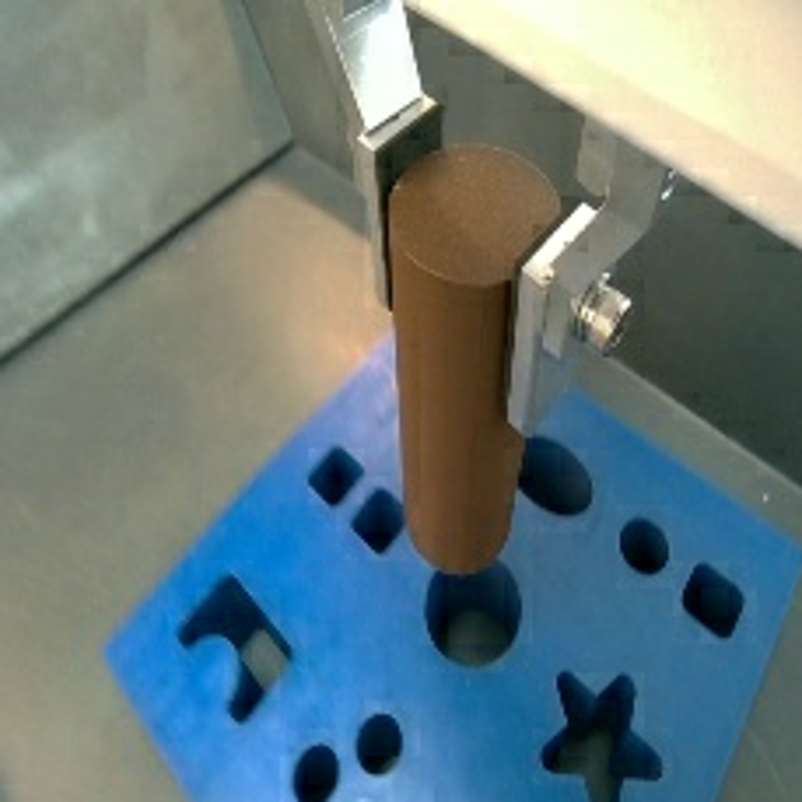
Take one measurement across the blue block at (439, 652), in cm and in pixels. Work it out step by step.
Physical size: about 24.6 cm
Opposite edges: (186, 555), (725, 762)
Apparent size = sqrt((725 - 186)^2 + (762 - 555)^2) = 577 px
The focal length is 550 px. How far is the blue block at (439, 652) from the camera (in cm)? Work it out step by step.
Depth = focal length * physical size / apparent size = 550 * 24.6 / 577 = 23.4 cm
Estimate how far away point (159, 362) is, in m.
0.41
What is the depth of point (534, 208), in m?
0.13
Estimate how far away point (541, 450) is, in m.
0.29
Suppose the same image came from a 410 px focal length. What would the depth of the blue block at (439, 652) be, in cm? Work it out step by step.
Depth = focal length * physical size / apparent size = 410 * 24.6 / 577 = 17.5 cm
